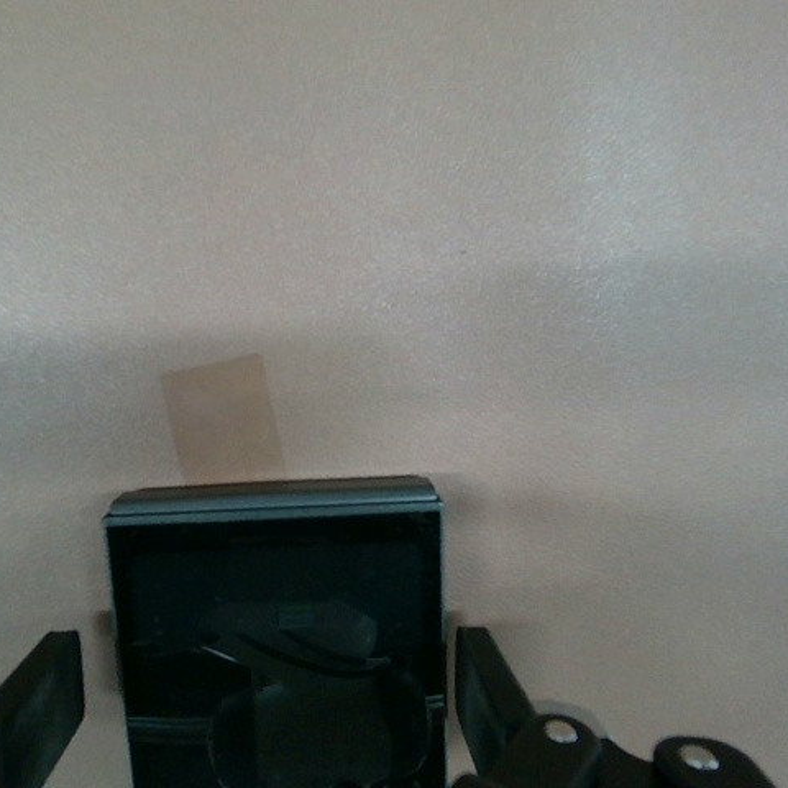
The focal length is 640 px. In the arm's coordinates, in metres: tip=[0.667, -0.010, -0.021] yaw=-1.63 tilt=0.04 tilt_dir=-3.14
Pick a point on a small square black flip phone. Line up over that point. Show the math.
Small square black flip phone: pixel (274, 632)
Going straight down, the gripper lands at: (272, 641)
Error right in the image ≈ 0.003 m
Error up in the image ≈ 0.017 m
Image right, in the arm's axes = (cos(yaw), sin(yaw)) = (cos(-1.63), sin(-1.63)) = (-0.059, -0.998)
Image up, in the arm's axes = (-sin(yaw), cos(yaw)) = (0.998, -0.059)
Move = error right * image right + error up * image up = 0.003 * (-0.059, -0.998) + 0.017 * (0.998, -0.059) = (0.017, -0.004) m
New position = tip + move = (0.667, -0.010) + (0.017, -0.004) = (0.684, -0.014) m
Distance to move = sqrt(0.017^2 + (-0.004)^2) = 0.017 m
Lined up before moving (within 0.02 m)? 0.017 < 0.02, so yes
